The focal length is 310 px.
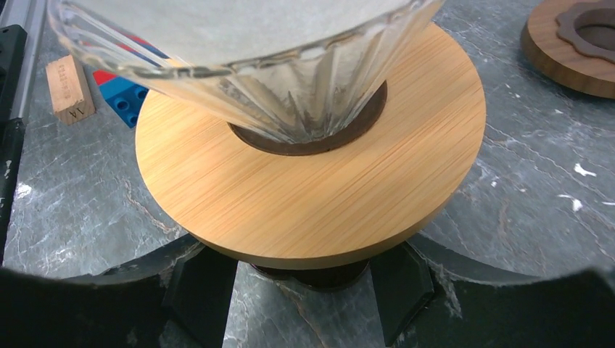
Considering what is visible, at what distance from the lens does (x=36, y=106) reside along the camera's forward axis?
0.274 m

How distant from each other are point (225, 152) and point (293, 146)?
2.2cm

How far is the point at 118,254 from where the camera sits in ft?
0.625

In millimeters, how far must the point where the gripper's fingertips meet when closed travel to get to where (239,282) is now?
60

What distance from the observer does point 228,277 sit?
120mm

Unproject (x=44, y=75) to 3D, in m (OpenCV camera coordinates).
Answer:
(-0.250, -0.096, 0.298)

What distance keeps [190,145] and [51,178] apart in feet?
0.648

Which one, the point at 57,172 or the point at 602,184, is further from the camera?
the point at 57,172

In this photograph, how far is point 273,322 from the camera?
0.525ft

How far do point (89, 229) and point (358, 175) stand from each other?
19.6 centimetres

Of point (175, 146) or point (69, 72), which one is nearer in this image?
point (175, 146)

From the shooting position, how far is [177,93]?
0.064 meters

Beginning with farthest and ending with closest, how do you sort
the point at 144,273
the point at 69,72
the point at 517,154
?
the point at 69,72, the point at 517,154, the point at 144,273

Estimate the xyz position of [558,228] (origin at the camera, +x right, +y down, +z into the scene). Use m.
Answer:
(0.136, 0.029, 0.168)

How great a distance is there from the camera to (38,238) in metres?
0.203

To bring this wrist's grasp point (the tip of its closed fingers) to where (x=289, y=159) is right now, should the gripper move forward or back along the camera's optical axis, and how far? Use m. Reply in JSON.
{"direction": "back", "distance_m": 0.057}

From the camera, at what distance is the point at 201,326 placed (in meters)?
0.091

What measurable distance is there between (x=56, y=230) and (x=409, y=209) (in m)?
0.229

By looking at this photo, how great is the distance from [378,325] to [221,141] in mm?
119

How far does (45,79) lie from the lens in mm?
294

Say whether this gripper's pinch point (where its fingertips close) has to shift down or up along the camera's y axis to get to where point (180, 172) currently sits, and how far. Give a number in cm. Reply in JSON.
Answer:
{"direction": "up", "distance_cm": 1.8}

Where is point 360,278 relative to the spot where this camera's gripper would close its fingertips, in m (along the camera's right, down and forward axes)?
(0.031, 0.038, 0.017)

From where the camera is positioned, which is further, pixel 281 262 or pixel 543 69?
pixel 543 69

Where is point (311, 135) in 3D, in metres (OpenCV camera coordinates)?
(0.002, -0.011, 0.090)

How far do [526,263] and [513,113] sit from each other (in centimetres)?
10.4

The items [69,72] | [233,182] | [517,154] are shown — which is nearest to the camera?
[233,182]

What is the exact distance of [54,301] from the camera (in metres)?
0.042
